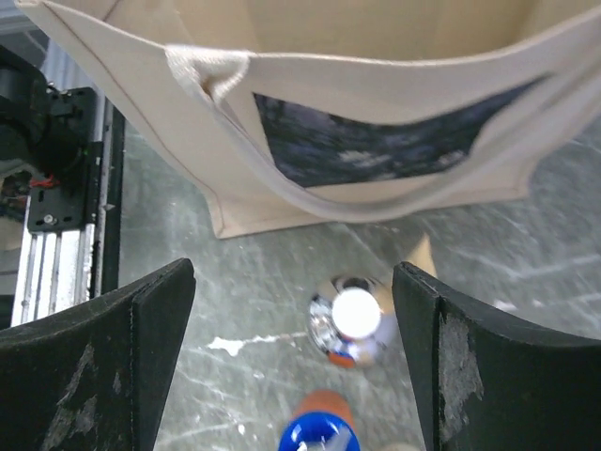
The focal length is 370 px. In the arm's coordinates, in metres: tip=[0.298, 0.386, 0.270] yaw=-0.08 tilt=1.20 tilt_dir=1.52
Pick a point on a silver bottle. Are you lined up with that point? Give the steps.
Silver bottle: at (352, 319)
Where the gripper would land if it went straight down: (317, 303)
Offset right in the image ≈ 0.024 m
Offset up in the image ≈ -0.016 m
Image right, in the arm's axes = (cos(yaw), sin(yaw)) = (cos(-0.08), sin(-0.08)) = (0.997, -0.080)
Image up, in the arm's axes = (-sin(yaw), cos(yaw)) = (0.080, 0.997)
Move = offset right × image right + offset up × image up = 0.024 × (0.997, -0.080) + (-0.016) × (0.080, 0.997) = (0.023, -0.018) m
Target = tip + move = (0.298, 0.386) + (0.023, -0.018) = (0.321, 0.368) m
Distance to move = √(0.023² + (-0.018)²) = 0.029 m
Lined up (within 0.02 m)? 0.029 ≥ 0.02, so no
